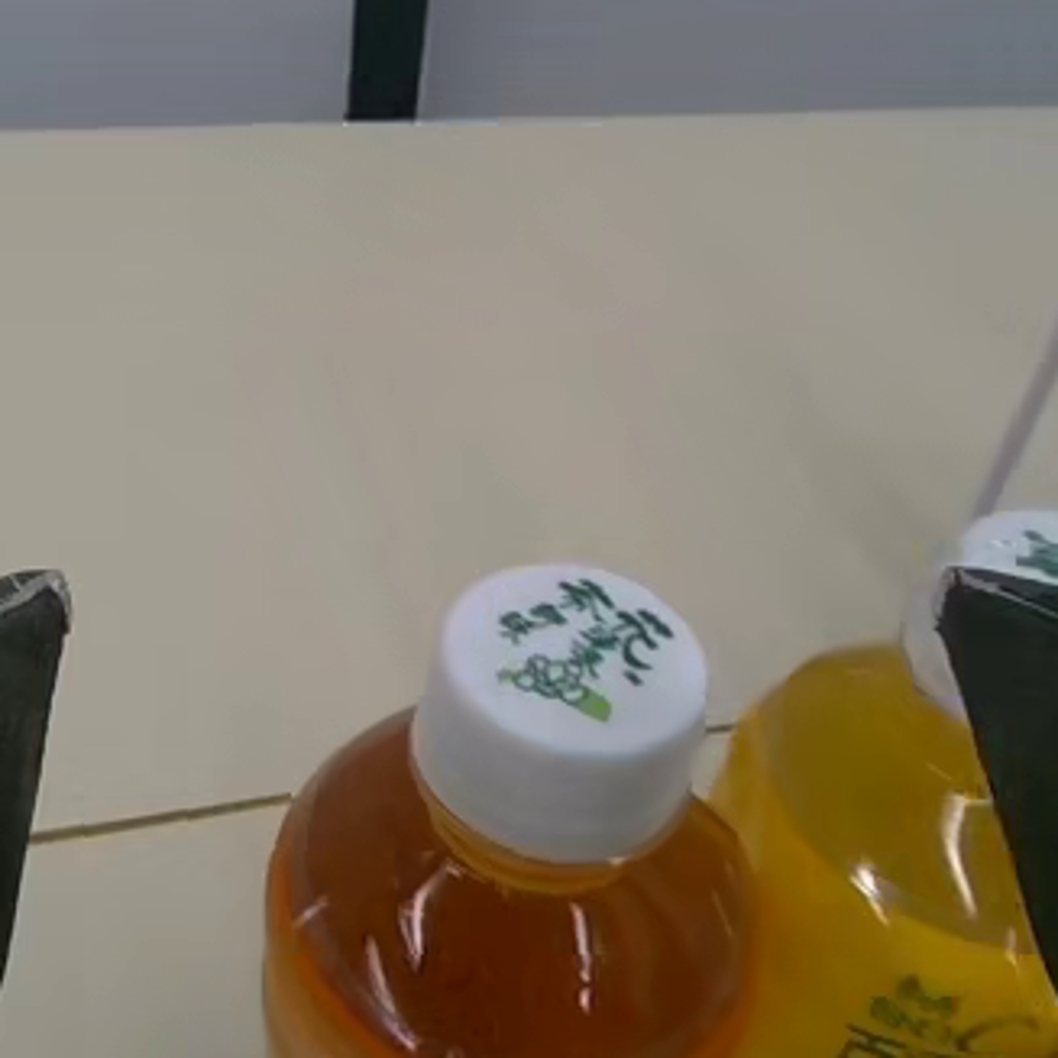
Can I get the width of the white cap seen at column 558, row 732? Answer: 27 millimeters
Estimate how far from the lens the white-capped orange bottle seen at column 506, row 894 is. Answer: 138 millimeters
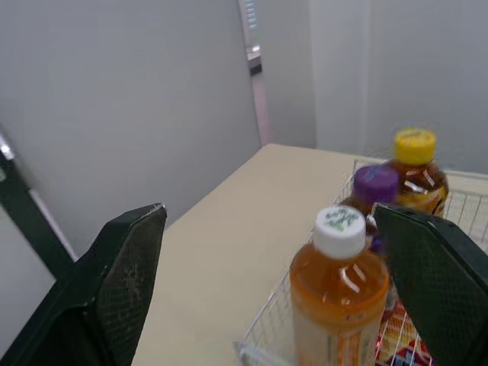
Estimate how far from the lens the purple cap seen at column 375, row 184 is. Answer: 210 millimeters
